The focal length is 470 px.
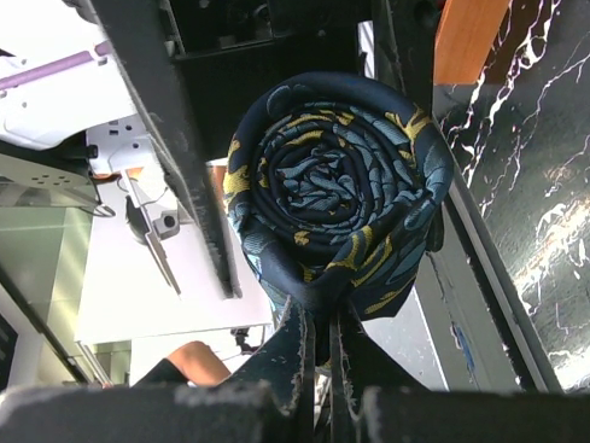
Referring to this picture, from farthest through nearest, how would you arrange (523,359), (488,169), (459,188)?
(459,188), (488,169), (523,359)

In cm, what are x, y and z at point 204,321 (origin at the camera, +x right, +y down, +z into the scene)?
(-45.3, 50.6, 240.7)

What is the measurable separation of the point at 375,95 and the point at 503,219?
0.270 meters

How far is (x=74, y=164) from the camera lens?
0.453m

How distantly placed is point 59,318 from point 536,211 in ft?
14.840

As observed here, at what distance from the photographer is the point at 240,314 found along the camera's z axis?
2.464 metres

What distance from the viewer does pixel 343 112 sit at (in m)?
0.149

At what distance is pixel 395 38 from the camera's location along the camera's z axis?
159mm

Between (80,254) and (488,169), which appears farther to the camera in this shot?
(80,254)

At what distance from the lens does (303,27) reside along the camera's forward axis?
17.7 cm

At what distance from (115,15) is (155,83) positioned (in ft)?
0.073

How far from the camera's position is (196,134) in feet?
0.528

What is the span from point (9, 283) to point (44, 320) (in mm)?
489

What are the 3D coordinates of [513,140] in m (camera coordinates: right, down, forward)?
(0.167, -0.062, 0.352)

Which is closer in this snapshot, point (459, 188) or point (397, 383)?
point (397, 383)

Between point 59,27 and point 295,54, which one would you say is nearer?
point 295,54

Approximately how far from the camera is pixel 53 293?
4.027 meters

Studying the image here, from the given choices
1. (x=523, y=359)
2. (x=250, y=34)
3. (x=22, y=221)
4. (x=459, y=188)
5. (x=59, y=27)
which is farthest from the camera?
(x=22, y=221)

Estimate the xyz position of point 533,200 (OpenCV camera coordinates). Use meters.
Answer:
(0.173, -0.015, 0.330)

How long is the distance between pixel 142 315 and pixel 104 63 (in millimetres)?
2157

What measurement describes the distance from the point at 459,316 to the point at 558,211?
168 mm

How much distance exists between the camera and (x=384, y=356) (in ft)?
0.287

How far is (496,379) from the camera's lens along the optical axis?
38.4cm
